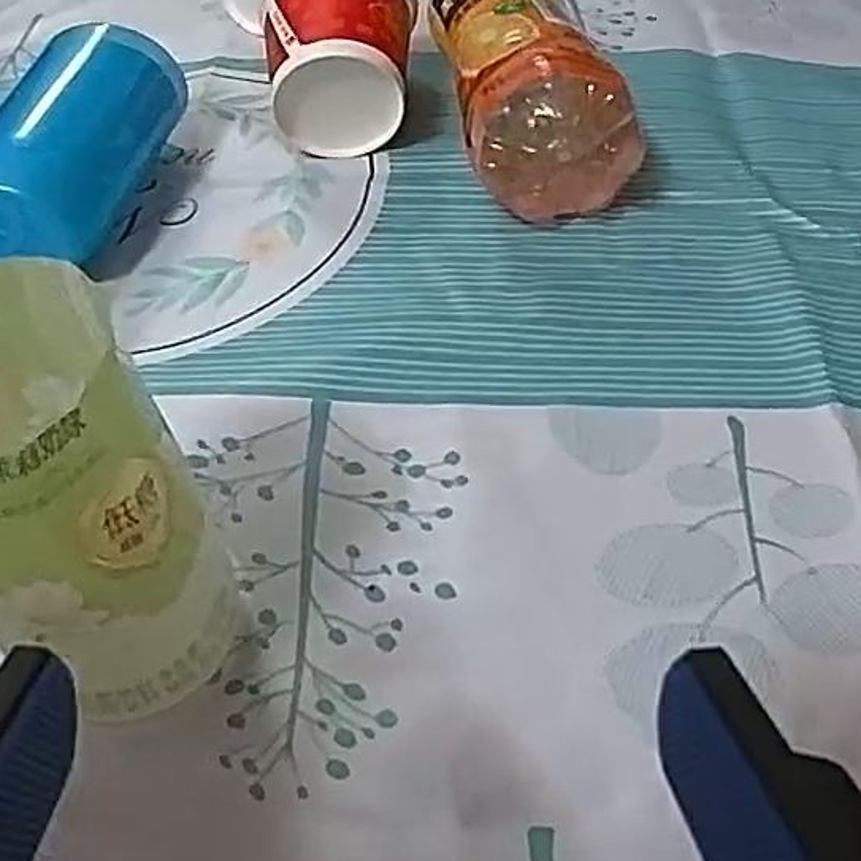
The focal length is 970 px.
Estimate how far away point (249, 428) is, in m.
0.299
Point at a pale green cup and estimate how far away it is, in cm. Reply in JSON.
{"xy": [53, 493], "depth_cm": 17.5}
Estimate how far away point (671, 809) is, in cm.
20.7
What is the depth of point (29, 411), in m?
0.171
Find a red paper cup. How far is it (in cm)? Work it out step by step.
Position in the image: (338, 45)
Endpoints: (265, 50), (406, 50)
Size in the image = 406 − 265 = 141 px
True size ≈ 5.6 cm
Depth = focal length × true size / size in the image = 970 × 5.6 / 141 = 38.5 cm
